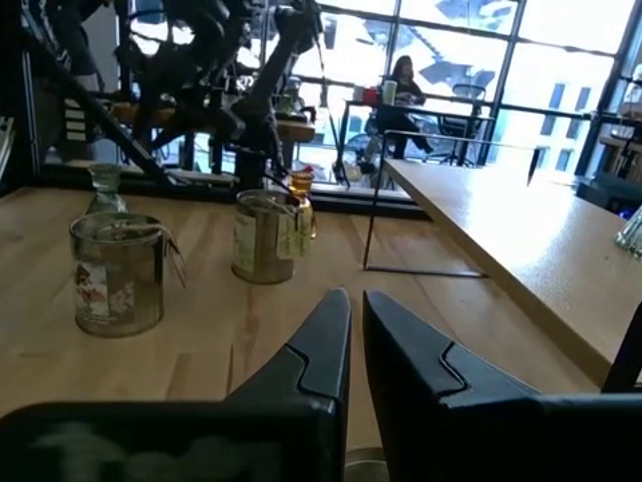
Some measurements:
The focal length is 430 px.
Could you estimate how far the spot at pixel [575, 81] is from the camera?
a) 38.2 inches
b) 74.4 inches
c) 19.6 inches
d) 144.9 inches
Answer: d)
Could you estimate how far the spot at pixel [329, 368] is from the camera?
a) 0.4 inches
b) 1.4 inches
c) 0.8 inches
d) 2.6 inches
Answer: d)
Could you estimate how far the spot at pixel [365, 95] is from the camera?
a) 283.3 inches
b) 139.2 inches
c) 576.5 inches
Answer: b)
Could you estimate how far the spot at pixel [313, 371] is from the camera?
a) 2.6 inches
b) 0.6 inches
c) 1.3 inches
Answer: a)
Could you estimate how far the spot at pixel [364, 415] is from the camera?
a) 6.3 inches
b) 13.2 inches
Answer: b)
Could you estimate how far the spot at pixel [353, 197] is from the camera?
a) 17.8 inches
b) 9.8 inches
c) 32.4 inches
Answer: c)
